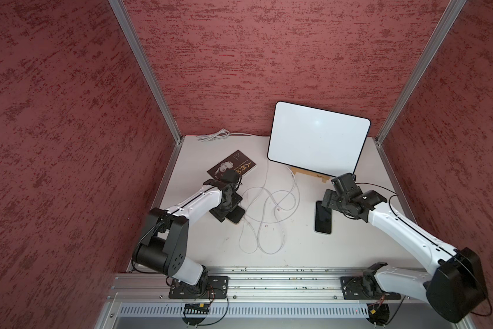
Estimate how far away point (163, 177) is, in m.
1.109
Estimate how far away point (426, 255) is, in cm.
44.0
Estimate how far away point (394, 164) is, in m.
1.141
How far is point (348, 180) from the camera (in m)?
0.653
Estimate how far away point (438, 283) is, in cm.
41.5
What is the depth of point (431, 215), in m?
0.877
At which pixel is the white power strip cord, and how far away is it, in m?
(223, 132), 1.211 m
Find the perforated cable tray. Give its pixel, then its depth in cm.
(166, 310), 70.9 cm
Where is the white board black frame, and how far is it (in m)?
(327, 142), 0.917 m
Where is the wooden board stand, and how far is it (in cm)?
(325, 178), 101.7 cm
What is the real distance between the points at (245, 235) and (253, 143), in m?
0.529
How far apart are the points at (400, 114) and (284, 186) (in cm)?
70.8
